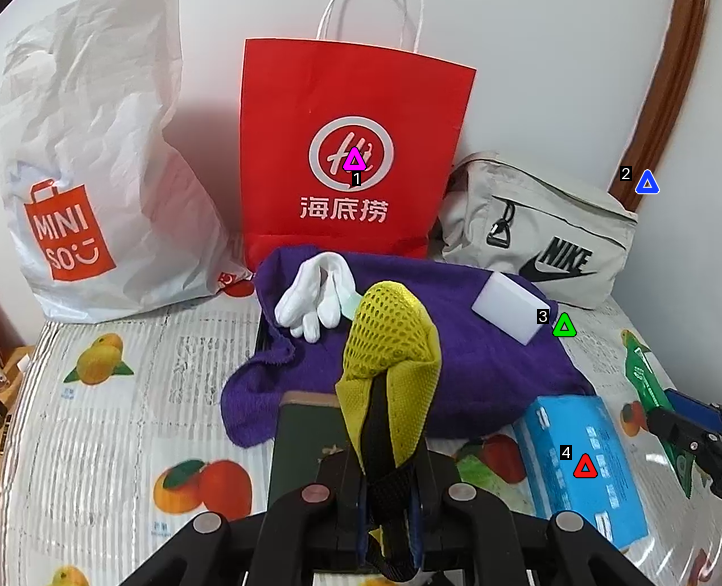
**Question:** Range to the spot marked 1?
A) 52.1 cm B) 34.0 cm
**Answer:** B

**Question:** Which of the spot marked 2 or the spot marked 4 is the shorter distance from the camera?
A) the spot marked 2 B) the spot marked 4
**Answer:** B

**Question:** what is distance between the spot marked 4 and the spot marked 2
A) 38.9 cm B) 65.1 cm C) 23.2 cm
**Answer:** B

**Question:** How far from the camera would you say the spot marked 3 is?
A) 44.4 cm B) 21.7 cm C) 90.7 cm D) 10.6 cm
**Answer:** A

